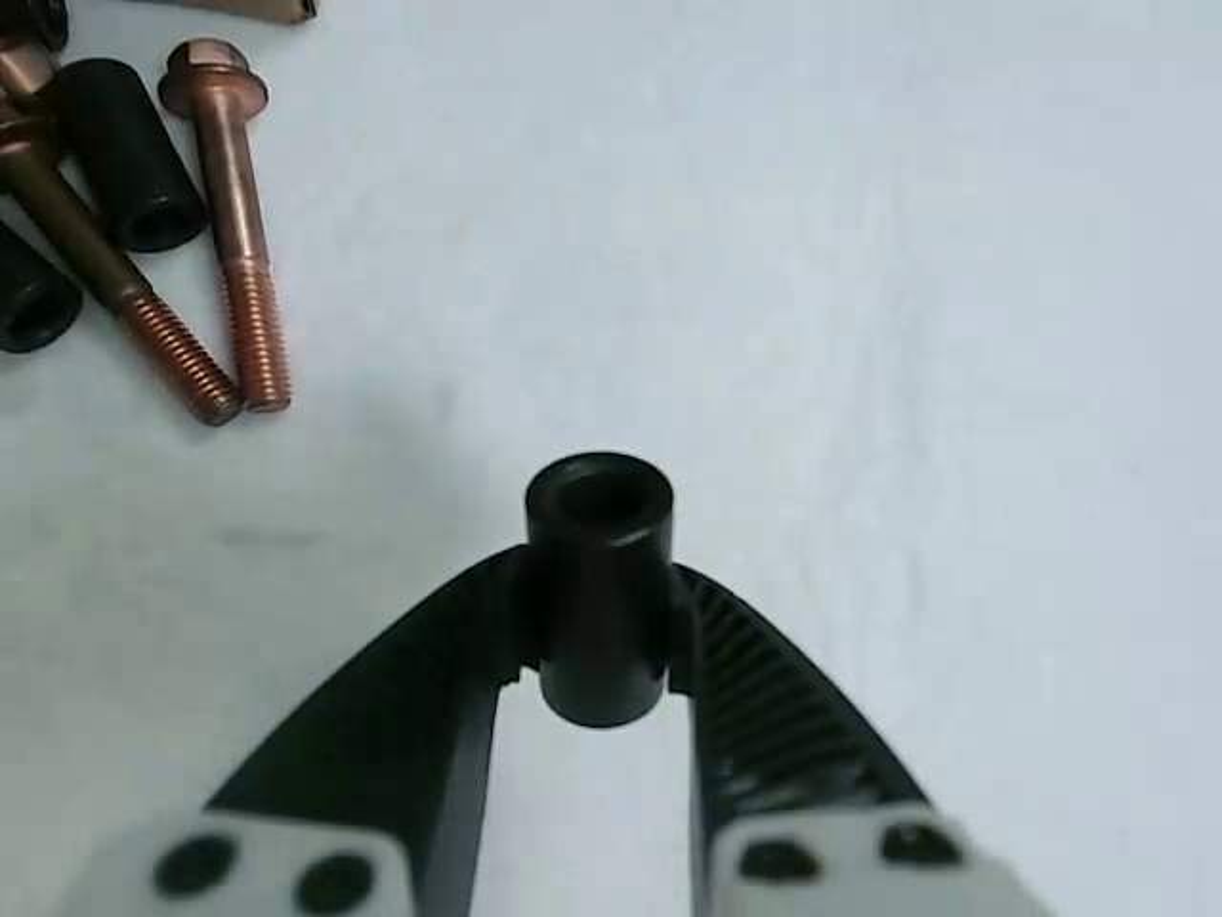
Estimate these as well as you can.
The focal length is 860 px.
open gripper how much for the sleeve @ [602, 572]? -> 23 millimeters
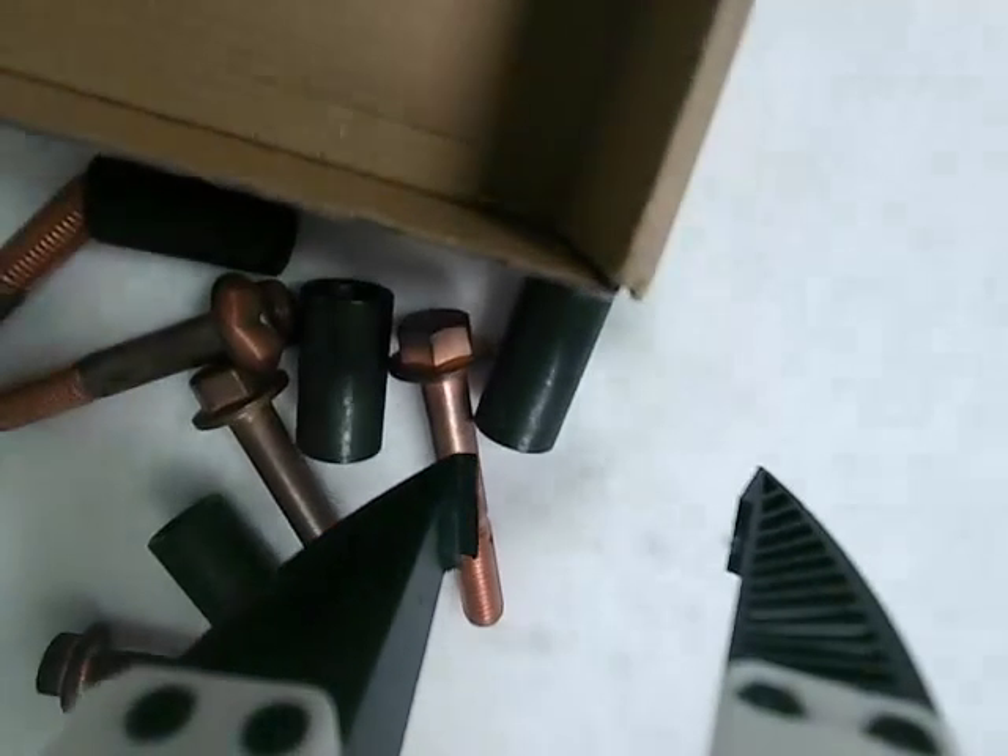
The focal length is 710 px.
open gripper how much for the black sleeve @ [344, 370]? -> 18 millimeters
